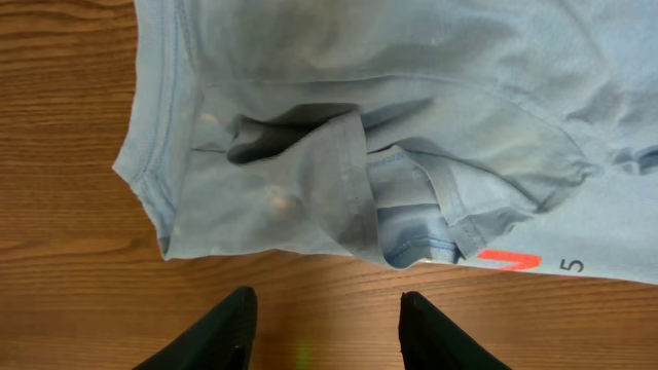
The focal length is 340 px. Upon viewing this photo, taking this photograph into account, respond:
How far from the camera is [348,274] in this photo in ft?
0.820

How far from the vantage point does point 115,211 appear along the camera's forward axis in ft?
0.776

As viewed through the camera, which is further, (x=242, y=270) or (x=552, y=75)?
(x=242, y=270)

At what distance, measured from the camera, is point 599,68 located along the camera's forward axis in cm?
16.3

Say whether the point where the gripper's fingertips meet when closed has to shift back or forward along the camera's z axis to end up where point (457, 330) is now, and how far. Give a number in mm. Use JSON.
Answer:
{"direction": "back", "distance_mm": 26}

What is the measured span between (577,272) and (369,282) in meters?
0.138

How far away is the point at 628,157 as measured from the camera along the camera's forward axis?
0.186 metres

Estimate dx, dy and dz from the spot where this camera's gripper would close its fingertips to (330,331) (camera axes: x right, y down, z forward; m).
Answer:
(0.001, 0.091, 0.190)

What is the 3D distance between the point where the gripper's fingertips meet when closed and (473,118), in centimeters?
13.2

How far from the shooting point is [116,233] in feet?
0.812

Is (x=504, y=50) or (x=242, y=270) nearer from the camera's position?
(x=504, y=50)

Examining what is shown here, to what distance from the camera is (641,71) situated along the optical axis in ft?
0.534

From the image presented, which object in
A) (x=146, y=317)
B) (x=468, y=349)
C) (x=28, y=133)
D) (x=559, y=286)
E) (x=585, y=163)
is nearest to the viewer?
(x=468, y=349)

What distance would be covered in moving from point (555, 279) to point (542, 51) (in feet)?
0.530

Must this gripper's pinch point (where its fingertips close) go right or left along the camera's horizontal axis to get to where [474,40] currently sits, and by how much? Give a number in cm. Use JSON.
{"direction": "right", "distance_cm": 7.0}

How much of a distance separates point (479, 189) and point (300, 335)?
196 millimetres

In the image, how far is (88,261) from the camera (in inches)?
10.46

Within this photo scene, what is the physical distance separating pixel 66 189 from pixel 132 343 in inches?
6.87

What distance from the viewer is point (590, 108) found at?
0.568 ft

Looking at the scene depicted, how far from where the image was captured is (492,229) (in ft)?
0.693

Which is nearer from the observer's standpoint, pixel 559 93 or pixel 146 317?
pixel 559 93

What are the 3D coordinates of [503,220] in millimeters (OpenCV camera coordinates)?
(108, 22, 209)

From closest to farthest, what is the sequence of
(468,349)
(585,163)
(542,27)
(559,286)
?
(468,349), (542,27), (585,163), (559,286)

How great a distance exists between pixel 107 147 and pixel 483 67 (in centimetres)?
22.5

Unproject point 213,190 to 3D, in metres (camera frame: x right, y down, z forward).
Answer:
(-0.073, 0.003, 0.209)

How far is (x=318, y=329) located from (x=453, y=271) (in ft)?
0.410

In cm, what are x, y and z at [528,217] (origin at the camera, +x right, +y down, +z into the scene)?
(12.2, 1.9, 20.5)
